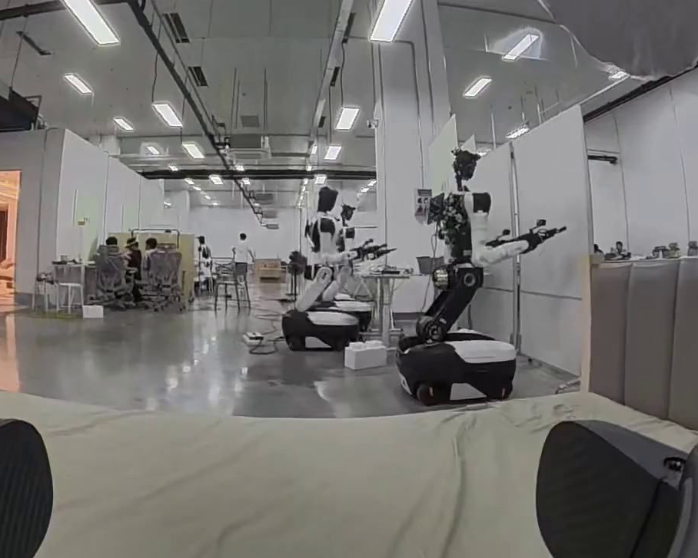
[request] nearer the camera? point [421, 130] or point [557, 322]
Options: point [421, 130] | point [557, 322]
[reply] point [557, 322]
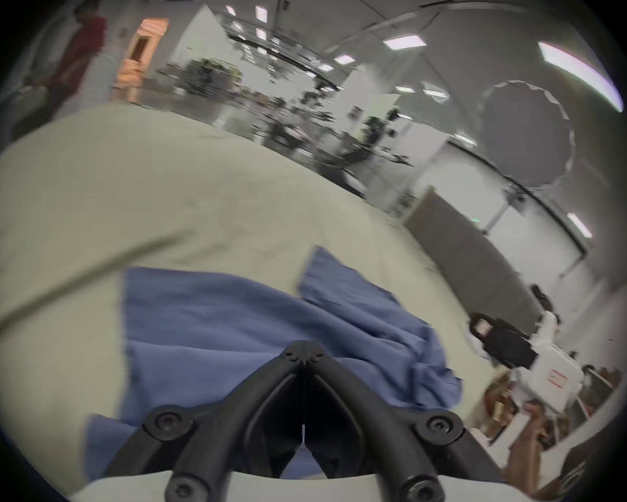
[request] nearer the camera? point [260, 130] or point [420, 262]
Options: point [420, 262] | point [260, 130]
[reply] point [420, 262]
